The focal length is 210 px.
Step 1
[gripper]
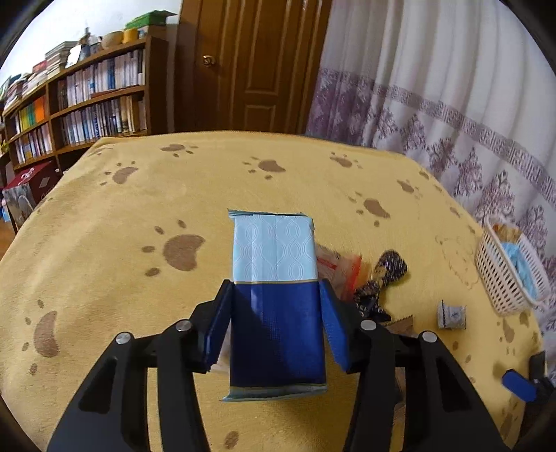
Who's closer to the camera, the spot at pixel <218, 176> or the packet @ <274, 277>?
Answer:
the packet @ <274, 277>
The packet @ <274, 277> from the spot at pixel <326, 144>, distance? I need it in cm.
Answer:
38 cm
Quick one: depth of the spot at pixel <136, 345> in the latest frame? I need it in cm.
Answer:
6 cm
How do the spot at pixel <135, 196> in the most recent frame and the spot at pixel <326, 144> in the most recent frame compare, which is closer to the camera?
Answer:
the spot at pixel <135, 196> in the most recent frame
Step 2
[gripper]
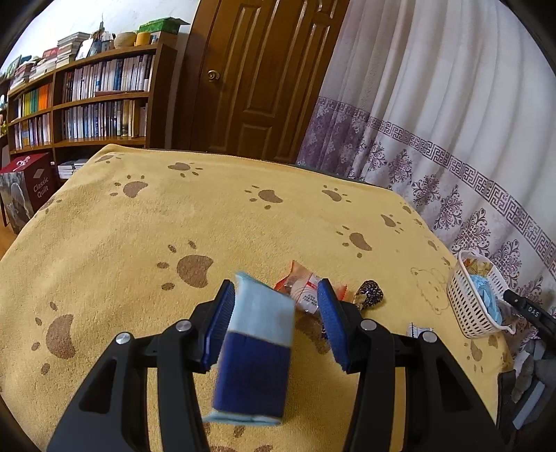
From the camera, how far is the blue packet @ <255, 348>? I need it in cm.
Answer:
13 cm
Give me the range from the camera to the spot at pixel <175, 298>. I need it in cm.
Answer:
18 cm
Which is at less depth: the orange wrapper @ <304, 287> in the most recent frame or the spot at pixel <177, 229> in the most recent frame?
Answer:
the orange wrapper @ <304, 287> in the most recent frame
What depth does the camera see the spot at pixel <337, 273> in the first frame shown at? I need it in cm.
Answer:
16 cm
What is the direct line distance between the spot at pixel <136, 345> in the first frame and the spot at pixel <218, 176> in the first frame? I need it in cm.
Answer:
24 cm
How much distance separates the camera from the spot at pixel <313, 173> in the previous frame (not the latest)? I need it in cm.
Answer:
32 cm
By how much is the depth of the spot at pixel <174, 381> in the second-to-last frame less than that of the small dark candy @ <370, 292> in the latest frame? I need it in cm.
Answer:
16 cm
